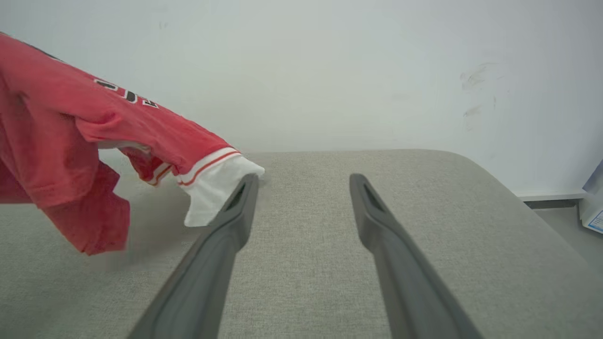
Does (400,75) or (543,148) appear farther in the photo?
(543,148)

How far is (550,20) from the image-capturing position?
487 mm

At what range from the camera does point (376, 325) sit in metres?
0.202

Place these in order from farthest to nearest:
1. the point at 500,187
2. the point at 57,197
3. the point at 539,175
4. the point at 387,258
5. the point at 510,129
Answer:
the point at 539,175
the point at 510,129
the point at 500,187
the point at 57,197
the point at 387,258

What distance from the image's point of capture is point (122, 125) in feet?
0.605

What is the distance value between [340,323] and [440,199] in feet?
0.771

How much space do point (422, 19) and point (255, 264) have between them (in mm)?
588

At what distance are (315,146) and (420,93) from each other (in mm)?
298

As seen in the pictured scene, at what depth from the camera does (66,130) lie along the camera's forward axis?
0.545ft

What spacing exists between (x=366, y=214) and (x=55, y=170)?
8.77 inches

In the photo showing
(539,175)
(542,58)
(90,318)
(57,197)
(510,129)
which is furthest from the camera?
(539,175)

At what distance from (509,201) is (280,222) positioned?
1.120ft

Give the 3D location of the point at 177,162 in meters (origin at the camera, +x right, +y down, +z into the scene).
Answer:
(-0.126, -0.005, 0.234)

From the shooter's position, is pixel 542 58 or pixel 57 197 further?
pixel 542 58

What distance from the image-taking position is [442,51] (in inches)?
20.68

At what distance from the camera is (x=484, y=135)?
63.4 centimetres

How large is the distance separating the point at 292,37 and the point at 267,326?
1.741ft

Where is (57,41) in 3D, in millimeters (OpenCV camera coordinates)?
(-581, -300, 512)

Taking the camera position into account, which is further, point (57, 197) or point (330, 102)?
point (330, 102)

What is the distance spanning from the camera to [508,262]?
0.247 m

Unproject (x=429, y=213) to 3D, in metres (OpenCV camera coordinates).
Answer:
(0.179, 0.064, 0.314)

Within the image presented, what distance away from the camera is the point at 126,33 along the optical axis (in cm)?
50.5

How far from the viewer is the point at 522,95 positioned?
57.8 centimetres
